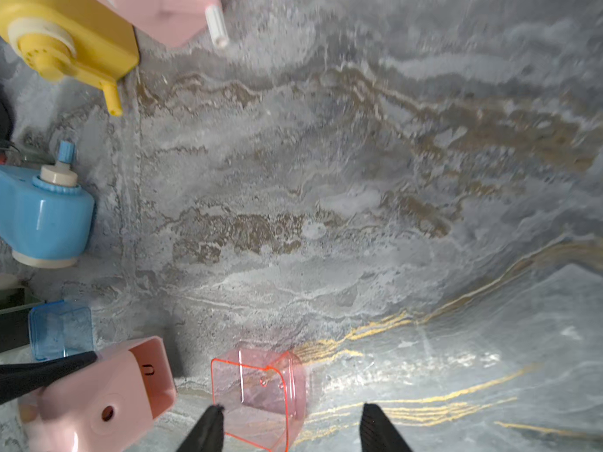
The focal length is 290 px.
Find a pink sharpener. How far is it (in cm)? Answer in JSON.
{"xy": [91, 414], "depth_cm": 16.9}
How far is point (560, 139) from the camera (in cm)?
14.4
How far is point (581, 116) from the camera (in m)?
0.14
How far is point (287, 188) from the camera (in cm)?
20.5
